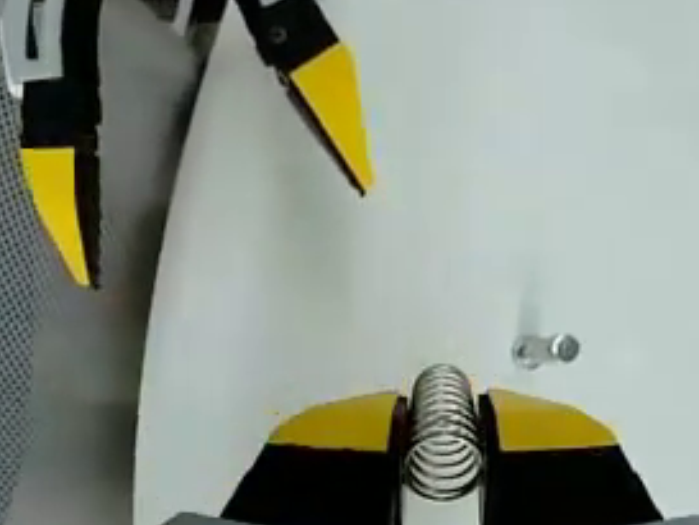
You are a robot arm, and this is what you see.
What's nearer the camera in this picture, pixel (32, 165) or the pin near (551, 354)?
Pixel (32, 165)

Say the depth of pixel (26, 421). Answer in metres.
0.238 metres

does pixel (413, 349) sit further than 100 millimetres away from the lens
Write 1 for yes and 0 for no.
1

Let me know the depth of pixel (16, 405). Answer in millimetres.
234 millimetres

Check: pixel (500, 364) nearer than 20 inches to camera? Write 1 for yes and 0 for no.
1

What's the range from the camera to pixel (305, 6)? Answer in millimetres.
162 millimetres

